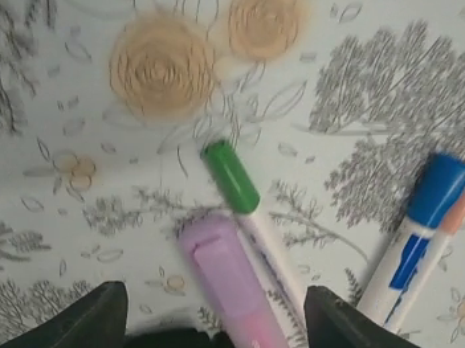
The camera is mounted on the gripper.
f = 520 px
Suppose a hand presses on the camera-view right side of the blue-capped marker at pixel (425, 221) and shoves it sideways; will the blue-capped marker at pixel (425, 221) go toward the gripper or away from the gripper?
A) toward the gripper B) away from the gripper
A
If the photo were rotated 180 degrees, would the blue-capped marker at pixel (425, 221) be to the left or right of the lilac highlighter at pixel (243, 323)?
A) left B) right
A
